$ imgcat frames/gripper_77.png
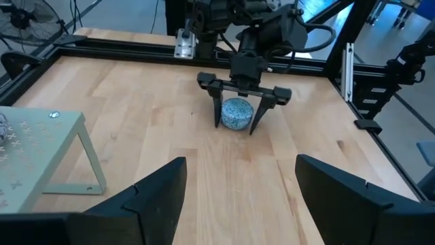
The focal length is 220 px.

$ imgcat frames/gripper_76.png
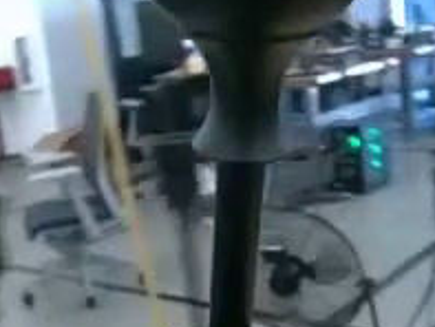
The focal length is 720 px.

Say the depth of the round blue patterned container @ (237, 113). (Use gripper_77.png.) 16.9in
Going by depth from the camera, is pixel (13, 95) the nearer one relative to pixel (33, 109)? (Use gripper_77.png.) nope
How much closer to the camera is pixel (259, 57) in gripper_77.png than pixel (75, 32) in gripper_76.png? 188.6in
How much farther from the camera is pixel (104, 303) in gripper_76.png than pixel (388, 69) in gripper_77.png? 105.2in
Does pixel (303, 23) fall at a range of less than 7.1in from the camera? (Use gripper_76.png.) yep
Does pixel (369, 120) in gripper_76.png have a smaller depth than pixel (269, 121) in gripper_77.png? nope
